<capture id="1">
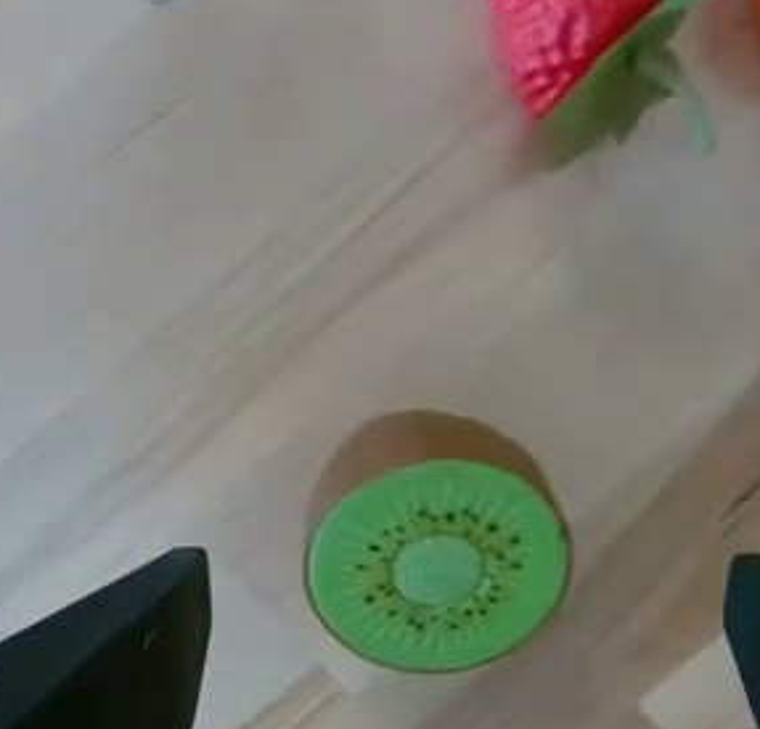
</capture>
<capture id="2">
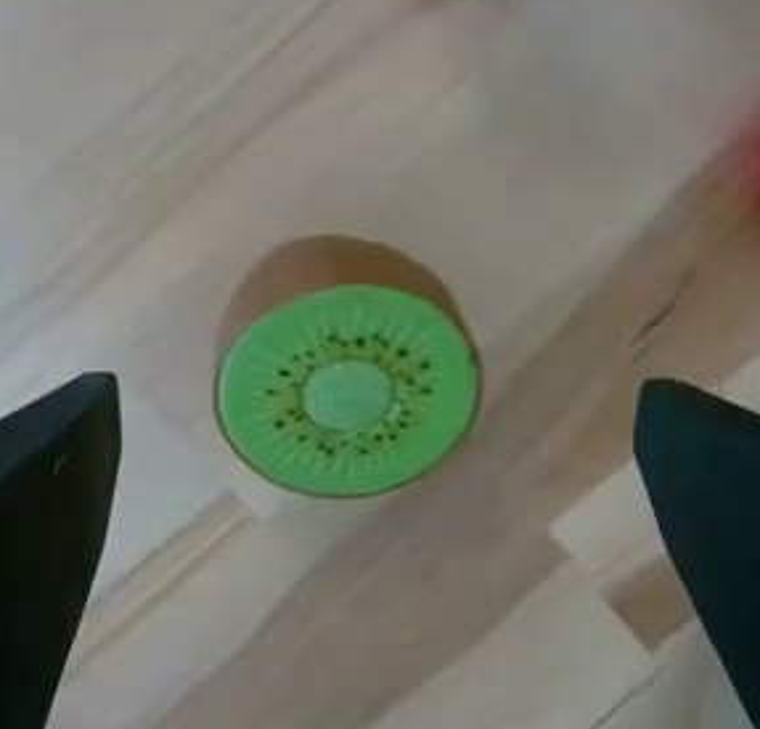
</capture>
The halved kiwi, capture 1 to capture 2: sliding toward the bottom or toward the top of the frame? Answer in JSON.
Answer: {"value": "toward the top"}
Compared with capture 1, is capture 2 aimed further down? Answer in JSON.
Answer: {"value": "yes"}
